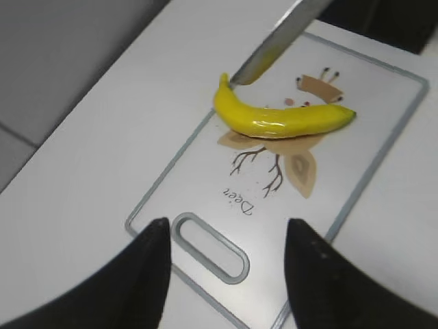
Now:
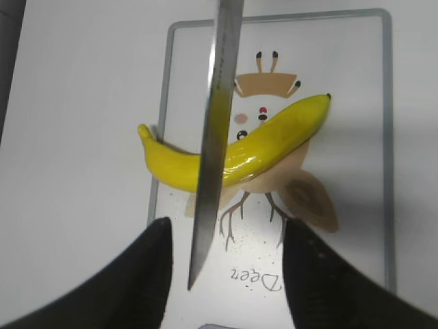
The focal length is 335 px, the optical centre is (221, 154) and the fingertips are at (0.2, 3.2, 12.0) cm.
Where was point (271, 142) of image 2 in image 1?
[299, 119]
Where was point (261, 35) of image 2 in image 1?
[336, 59]
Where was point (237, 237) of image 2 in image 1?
[241, 171]
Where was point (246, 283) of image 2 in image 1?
[230, 200]
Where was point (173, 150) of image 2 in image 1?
[235, 97]
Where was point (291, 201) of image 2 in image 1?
[289, 166]
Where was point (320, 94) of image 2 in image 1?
[349, 109]
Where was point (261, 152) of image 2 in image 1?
[288, 123]
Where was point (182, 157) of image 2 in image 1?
[238, 103]
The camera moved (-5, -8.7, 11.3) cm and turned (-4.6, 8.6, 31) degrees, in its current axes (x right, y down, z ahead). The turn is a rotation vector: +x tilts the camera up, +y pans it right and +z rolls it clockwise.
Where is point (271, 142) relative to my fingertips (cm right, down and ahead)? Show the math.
Match in image 1: (299, 119)
Lens distortion: small
Without the rotation = (299, 119) rotated by (4.6, -8.6, -31) degrees = (215, 72)
Parallax in y = 72 - 142 = -70 px
Pixels from centre = 72 - 154 = -82 px
Depth = (focal length · move down - pixels from centre · move ahead) / parallax = (335 · (-8.7) - (-82) · 11.3) / (-70) = (-2914.5 - (-926.6)) / (-70) = -1987.9 / (-70) = 28.4 cm
Right of the camera = (x - centre x) · depth / focal length = (271 - 221) · 28.4 / 335 = 4.2 cm
Down from the camera = (y - centre y) · depth / focal length = (142 - 154) · 28.4 / 335 = -1.0 cm
Offset = (right, down, depth) - fingertips = (4.2, -1.0, 28.4) - (0.2, 3.2, 12.0) = (4.0, -4.2, 16.4) cm
Between the fingers? no
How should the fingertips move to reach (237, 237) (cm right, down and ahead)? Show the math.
Match in image 1: (241, 171)
Lens distortion: small
Without the rotation = (241, 171) rotated by (4.6, -8.6, -31) degrees = (192, 146)
Parallax in y = 146 - 237 = -91 px
Pixels from centre = 146 - 154 = -8 px
Depth = (focal length · move down - pixels from centre · move ahead) / parallax = (335 · (-8.7) - (-8) · 11.3) / (-91) = (-2914.5 - (-90.4)) / (-91) = -2824.1 / (-91) = 31.0 cm
Right of the camera = (x - centre x) · depth / focal length = (237 - 221) · 31.0 / 335 = 1.5 cm
Down from the camera = (y - centre y) · depth / focal length = (237 - 154) · 31.0 / 335 = 7.7 cm
Offset = (right, down, depth) - fingertips = (1.5, 7.7, 31.0) - (0.2, 3.2, 12.0) = (1.3, 4.5, 19.0) cm
Between the fingers? no
